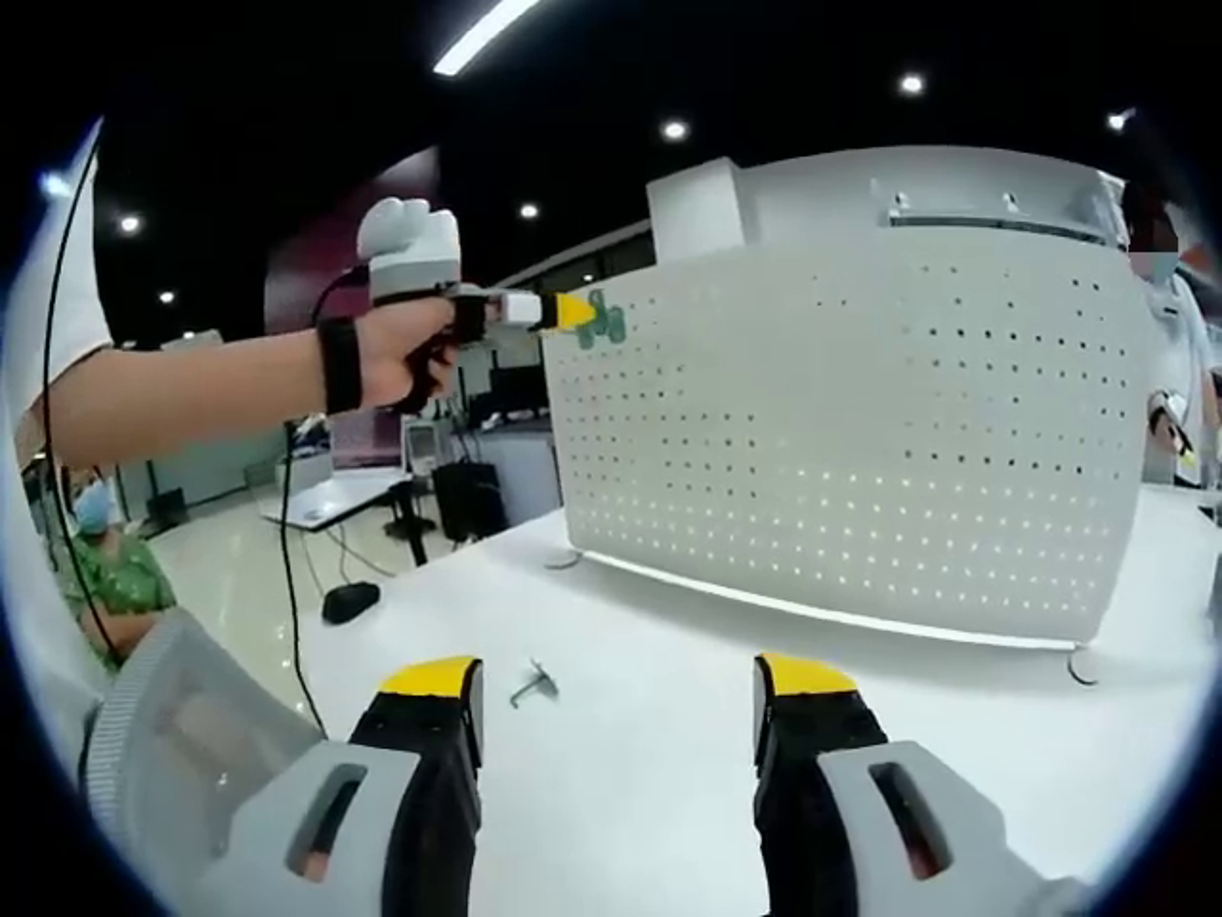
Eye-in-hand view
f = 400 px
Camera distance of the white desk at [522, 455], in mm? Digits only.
2549

